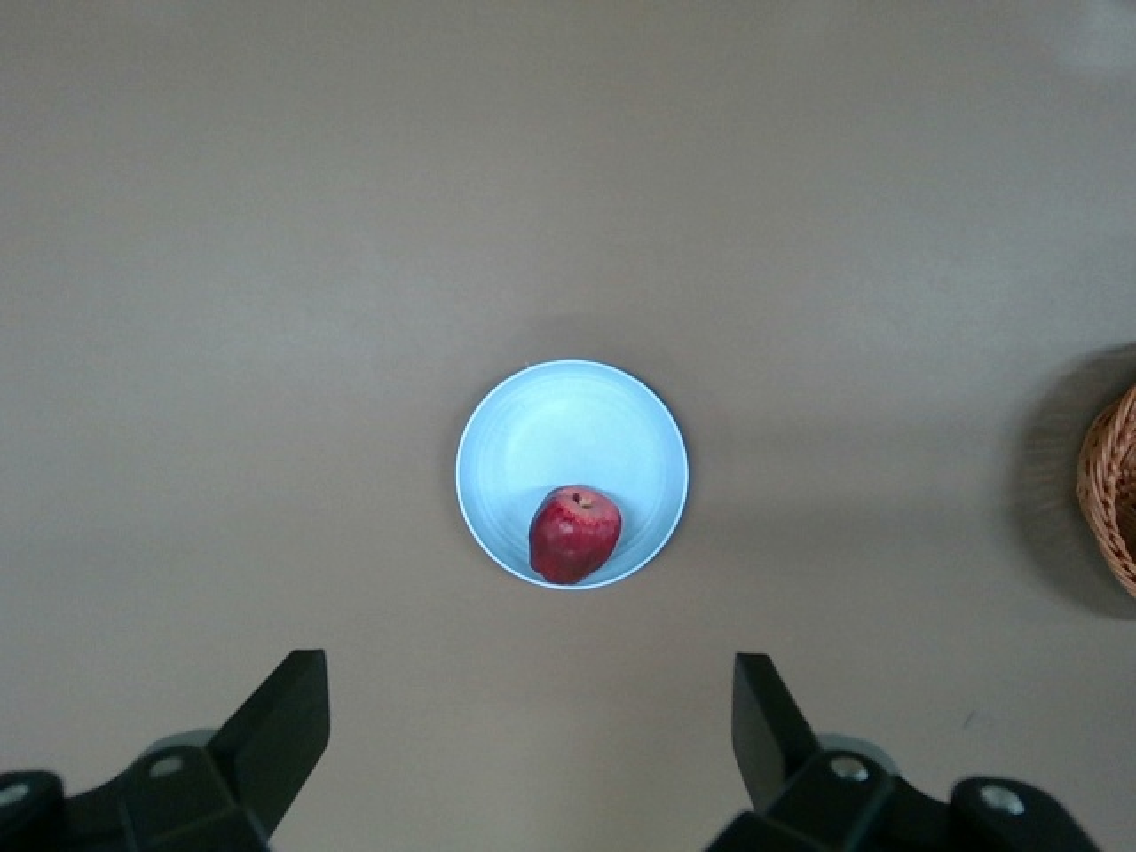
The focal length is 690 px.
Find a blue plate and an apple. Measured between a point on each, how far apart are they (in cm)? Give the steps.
Blue plate: at (568, 435), depth ≈ 60.6 cm
Apple: at (575, 531), depth ≈ 55.9 cm
Offset across the image ≈ 7.8 cm
Depth offset = 60.6 - 55.9 = 4.7 cm
Total distance = √(offset across the image² + depth offset²) = √(7.8² + 4.7²) = 9.1 cm
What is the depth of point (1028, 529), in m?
0.614
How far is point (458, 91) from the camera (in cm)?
58.8
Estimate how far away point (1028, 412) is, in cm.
60.4
